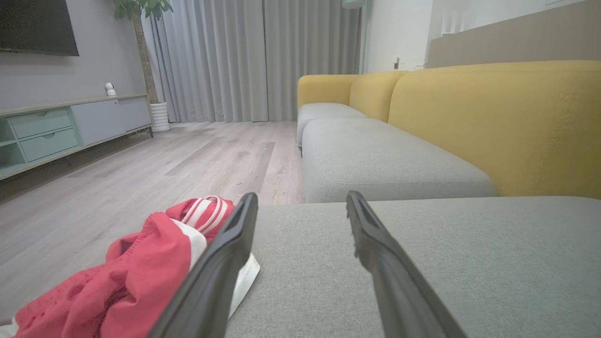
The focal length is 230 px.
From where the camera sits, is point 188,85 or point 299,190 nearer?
point 299,190

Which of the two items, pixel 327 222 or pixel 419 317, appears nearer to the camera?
pixel 419 317

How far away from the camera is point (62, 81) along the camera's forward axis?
1931 mm

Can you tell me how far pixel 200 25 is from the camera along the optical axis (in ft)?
10.65

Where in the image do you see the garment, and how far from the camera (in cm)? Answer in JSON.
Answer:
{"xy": [141, 276], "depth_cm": 21.2}

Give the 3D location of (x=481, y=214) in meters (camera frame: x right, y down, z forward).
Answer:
(0.338, 0.066, 0.418)

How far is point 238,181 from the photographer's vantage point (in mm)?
1510

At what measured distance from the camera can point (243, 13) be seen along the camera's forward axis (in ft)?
10.53

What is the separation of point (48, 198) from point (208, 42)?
295.5 centimetres

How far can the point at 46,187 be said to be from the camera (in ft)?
4.71

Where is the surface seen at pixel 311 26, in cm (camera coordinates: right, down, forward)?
(15.7, -224.0, 331.6)

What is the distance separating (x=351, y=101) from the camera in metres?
2.66

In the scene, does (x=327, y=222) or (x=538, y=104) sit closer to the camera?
(x=327, y=222)

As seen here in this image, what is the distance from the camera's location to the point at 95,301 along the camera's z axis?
0.19 metres

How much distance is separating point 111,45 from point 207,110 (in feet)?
4.65

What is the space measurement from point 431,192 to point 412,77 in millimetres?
979

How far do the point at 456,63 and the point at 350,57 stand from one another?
240.1cm

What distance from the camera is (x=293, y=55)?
3447 millimetres
